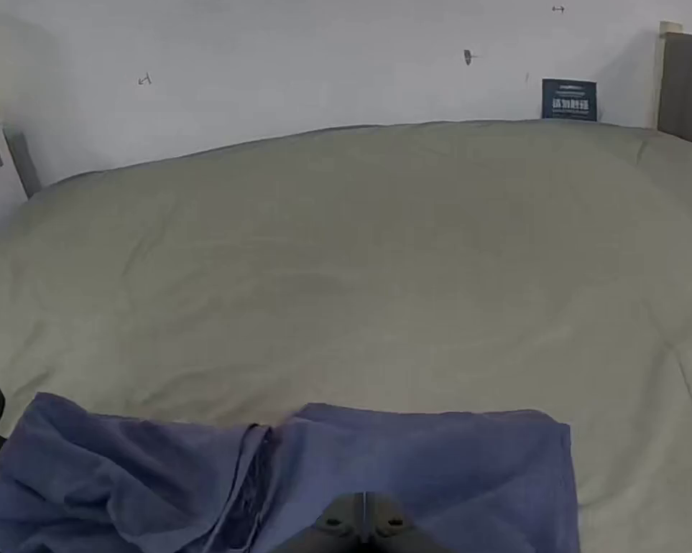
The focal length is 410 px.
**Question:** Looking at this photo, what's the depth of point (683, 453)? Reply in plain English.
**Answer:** The estimated depth of point (683, 453) from the camera is 19.8cm.

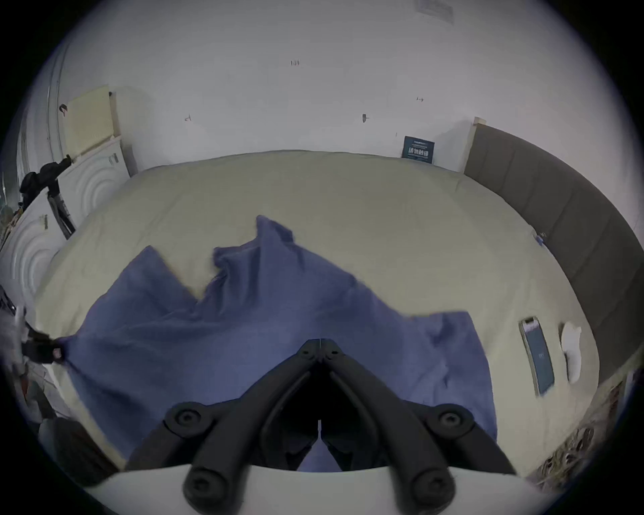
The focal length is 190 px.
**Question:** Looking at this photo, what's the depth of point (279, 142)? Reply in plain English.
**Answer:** The estimated depth of point (279, 142) from the camera is 85.7cm.

